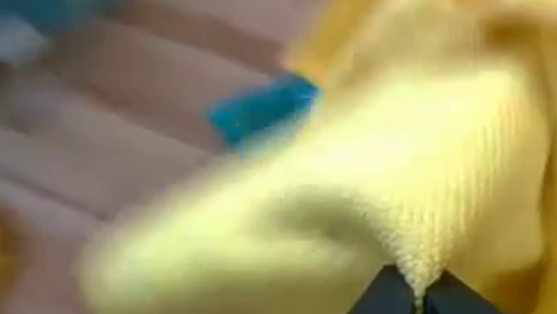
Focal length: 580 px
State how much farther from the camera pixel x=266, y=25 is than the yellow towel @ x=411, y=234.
19.5 cm
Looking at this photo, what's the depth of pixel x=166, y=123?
28.7 cm
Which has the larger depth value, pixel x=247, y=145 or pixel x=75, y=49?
pixel x=75, y=49
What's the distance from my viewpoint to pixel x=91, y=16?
30.6 cm
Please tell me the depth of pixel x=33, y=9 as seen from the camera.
28.6 cm
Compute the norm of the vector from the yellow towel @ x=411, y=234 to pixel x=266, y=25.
21.2 cm
